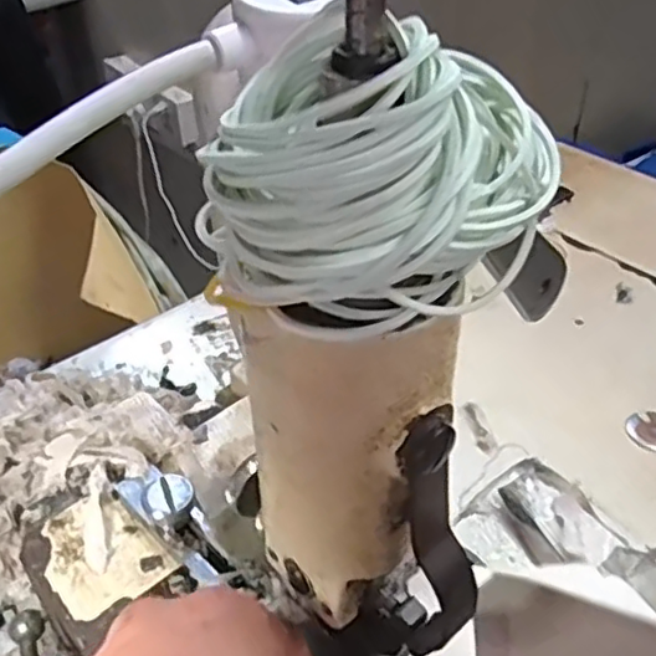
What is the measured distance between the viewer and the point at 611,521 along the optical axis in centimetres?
30.6

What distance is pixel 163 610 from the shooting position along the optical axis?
0.662 feet

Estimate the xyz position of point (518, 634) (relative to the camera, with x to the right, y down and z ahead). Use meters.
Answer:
(0.055, 0.088, 0.214)

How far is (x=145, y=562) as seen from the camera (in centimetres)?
29.3

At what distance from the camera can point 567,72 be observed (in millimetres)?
728

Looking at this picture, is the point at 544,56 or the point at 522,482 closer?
the point at 522,482

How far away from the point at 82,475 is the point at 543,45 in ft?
2.032

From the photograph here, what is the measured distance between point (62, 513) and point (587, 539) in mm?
214

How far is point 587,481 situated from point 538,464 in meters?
0.021

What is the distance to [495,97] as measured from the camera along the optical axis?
0.150 metres

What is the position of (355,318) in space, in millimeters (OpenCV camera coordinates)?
(6, -2, 147)

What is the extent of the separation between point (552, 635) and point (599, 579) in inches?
3.18

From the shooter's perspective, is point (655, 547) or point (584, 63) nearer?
point (655, 547)

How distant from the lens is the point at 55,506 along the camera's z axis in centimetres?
31.6

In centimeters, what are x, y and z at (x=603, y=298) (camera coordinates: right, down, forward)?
(15.3, -1.6, 41.2)

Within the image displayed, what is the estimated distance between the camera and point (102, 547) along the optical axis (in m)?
0.297

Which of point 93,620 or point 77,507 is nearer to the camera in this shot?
point 93,620

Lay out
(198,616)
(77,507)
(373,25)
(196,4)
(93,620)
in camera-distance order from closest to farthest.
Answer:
(373,25) → (198,616) → (93,620) → (77,507) → (196,4)

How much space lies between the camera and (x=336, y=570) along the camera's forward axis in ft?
0.663

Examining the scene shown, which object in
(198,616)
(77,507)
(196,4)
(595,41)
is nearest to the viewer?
(198,616)

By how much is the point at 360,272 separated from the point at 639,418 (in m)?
0.264

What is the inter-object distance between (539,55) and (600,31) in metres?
0.072

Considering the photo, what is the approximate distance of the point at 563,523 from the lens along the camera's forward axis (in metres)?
0.303
